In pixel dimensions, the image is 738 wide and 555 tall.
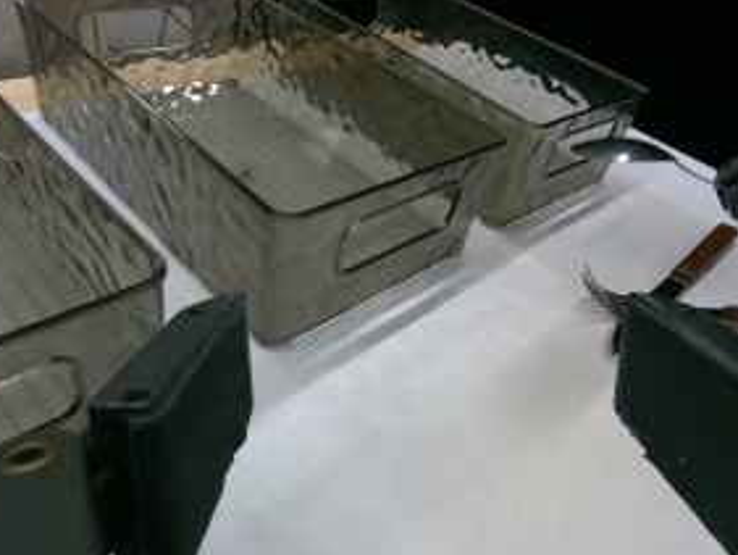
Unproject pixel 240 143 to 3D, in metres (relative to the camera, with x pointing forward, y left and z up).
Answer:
(0.400, 0.088, 0.092)

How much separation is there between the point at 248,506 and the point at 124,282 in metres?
0.095

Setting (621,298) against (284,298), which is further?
(621,298)

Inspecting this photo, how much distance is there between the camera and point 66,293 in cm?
26.8

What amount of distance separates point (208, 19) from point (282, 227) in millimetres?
288

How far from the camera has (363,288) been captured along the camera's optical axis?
0.953 ft

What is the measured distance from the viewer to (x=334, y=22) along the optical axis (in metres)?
0.422

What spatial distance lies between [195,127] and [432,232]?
0.199 metres

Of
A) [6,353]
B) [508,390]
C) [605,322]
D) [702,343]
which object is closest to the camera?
[702,343]

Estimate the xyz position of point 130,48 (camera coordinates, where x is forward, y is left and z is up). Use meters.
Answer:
(0.407, 0.166, 0.160)

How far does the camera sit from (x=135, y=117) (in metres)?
0.277

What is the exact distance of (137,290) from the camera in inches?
6.97

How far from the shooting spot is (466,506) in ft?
0.732

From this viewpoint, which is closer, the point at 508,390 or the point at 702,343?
the point at 702,343

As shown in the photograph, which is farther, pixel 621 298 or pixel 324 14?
pixel 324 14

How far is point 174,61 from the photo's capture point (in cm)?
43.5

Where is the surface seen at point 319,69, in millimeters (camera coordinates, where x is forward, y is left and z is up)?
(400, 34, 144)

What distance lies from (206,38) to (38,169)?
24.2cm

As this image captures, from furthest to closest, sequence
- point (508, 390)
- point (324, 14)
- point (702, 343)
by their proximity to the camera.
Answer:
point (324, 14)
point (508, 390)
point (702, 343)

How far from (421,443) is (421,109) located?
0.197 metres

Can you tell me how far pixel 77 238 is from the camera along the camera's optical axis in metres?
0.237

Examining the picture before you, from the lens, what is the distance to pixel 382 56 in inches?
15.63
